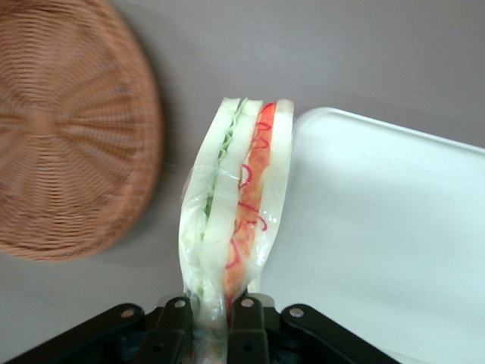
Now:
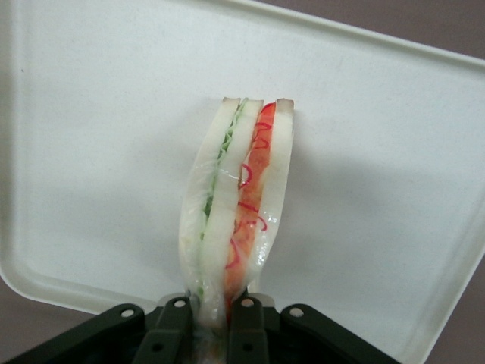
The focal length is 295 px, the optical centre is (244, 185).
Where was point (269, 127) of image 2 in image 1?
moved
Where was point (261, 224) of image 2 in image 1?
moved
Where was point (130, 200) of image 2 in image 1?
[349, 264]
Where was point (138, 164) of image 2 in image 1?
[361, 240]
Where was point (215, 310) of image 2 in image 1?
moved
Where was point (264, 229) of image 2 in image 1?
moved
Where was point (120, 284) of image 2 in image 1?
hidden
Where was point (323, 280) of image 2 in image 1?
out of view
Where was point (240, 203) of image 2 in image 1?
moved
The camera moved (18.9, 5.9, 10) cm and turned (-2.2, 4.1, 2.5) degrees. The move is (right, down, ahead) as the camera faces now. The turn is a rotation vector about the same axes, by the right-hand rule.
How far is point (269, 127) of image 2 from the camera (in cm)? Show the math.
In image 1: it moved, so can't triangulate
Depth by eye ≈ 17.4 cm
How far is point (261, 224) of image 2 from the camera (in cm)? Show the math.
In image 1: it moved, so can't triangulate
Depth by eye ≈ 14.5 cm
